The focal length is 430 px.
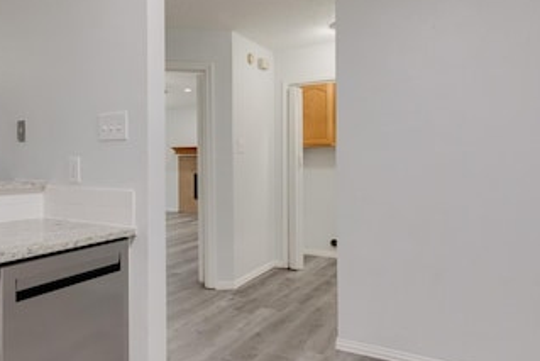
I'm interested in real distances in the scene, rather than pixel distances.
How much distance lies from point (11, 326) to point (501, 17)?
2.67m

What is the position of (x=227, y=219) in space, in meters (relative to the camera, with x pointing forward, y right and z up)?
(3.97, -0.44, -0.35)

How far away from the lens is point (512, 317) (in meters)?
2.56

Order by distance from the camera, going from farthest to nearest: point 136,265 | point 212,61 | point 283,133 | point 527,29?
1. point 283,133
2. point 212,61
3. point 527,29
4. point 136,265

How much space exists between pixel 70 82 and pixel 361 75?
5.69 feet

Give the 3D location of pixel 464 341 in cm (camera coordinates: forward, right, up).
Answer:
(265, 96, -84)

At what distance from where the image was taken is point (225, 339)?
2.84 m

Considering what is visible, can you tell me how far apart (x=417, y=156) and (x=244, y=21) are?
1921mm

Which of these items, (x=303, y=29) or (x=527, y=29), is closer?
(x=527, y=29)

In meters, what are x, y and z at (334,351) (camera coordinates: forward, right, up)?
(2.83, 0.34, -1.03)

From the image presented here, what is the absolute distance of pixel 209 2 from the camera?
3.21 meters

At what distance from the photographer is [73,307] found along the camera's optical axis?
4.70 feet

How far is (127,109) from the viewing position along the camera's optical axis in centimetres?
167

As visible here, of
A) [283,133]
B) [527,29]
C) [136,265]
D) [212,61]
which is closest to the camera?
[136,265]

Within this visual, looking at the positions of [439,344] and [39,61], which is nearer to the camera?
[39,61]

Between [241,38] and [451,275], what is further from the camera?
[241,38]

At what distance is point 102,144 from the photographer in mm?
1754

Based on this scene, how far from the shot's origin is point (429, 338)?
2.71 m

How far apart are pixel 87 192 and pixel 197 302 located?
2010mm

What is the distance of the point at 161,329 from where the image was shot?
5.91 feet

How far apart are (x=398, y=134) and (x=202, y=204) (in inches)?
76.1

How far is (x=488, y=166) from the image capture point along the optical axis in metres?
2.56

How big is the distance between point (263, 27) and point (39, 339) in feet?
11.0
